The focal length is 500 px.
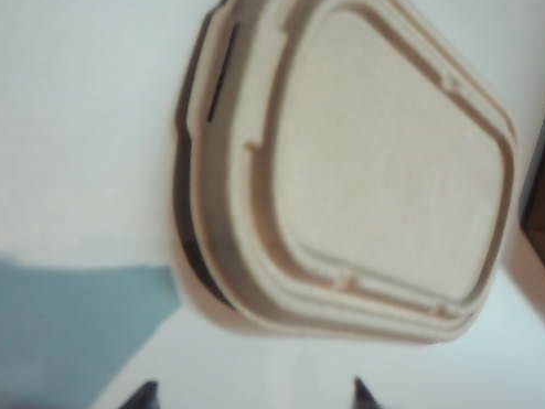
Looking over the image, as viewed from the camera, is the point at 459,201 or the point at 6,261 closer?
the point at 6,261

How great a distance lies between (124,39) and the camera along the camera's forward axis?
121mm

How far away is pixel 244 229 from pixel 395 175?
7.3 centimetres

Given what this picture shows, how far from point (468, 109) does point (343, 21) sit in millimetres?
85

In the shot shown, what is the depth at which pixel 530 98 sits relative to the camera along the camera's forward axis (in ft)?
0.954

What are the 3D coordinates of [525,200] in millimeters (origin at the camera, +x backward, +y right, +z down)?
(-302, 156, -3)

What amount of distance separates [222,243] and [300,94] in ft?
0.158

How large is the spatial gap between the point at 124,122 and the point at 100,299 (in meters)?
0.043

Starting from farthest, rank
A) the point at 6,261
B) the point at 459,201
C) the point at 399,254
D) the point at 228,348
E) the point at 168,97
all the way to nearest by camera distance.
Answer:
the point at 459,201
the point at 399,254
the point at 228,348
the point at 168,97
the point at 6,261

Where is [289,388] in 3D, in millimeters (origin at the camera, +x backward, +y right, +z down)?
(-172, 6, 63)

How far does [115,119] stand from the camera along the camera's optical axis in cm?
12.1

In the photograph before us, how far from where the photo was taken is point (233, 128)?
127 millimetres

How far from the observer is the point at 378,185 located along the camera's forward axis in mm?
174

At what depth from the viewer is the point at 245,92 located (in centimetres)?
12.9

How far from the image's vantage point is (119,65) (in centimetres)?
12.1

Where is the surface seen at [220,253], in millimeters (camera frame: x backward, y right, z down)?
(-134, -14, 13)

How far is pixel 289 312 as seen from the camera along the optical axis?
146 millimetres

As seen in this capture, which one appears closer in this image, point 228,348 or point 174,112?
point 174,112

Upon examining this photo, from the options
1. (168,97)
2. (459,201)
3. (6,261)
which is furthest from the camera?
(459,201)

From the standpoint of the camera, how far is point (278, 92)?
13.5 cm

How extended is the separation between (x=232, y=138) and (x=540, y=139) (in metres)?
0.256
